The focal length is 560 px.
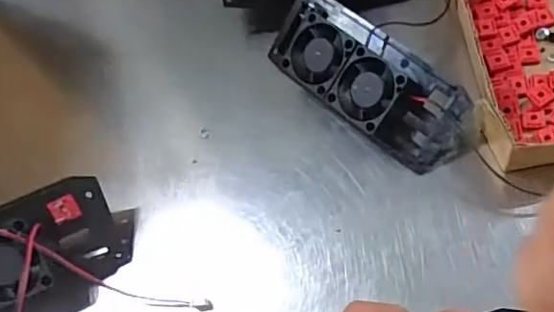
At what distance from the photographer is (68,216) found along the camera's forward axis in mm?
343

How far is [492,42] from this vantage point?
0.34 meters

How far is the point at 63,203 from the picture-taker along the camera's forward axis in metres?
0.34

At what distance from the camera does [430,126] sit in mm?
320

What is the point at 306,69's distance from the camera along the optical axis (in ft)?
1.15

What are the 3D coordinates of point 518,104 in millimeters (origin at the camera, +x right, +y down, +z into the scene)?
(146, -32, 315)

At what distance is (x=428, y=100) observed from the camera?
0.32 metres

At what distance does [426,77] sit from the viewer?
0.32 m

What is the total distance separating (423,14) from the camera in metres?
0.38

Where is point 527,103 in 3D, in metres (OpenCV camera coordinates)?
(0.151, -0.032, 0.314)

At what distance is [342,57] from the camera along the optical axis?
1.100 ft
